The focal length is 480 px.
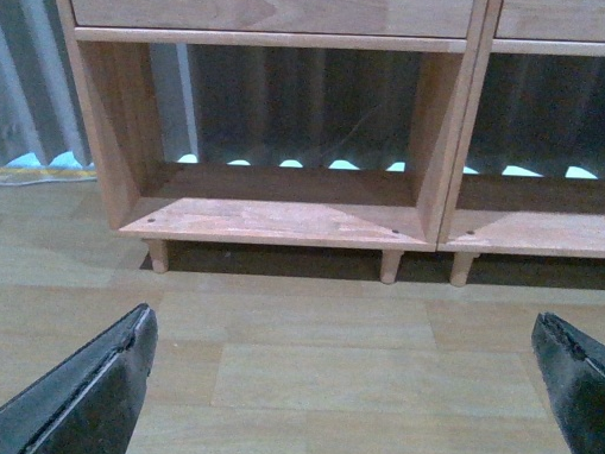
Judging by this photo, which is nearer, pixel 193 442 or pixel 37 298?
pixel 193 442

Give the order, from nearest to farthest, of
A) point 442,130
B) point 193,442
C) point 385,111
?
point 193,442
point 442,130
point 385,111

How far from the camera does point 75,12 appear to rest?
69.6cm

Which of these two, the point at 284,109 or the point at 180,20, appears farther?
the point at 284,109

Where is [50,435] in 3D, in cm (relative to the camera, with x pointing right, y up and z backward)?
(-3.5, -2.9, -6.6)

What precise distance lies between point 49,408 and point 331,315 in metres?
0.802

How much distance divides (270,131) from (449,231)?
489mm

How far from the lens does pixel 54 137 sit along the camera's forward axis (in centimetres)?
122.5

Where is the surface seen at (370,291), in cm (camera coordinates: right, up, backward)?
(12.9, -12.4, -90.7)

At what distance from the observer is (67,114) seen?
114.9 cm

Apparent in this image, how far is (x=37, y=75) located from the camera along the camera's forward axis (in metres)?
1.124

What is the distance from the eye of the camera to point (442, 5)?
65.5 centimetres

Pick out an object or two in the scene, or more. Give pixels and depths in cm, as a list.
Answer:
- pale wood floor (314, 374): 75.2 cm

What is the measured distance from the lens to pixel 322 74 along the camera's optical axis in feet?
3.432

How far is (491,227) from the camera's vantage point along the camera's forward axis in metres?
0.916

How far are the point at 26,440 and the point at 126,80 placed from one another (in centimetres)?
90.8

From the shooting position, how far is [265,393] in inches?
28.36

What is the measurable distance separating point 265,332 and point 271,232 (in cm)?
19.0
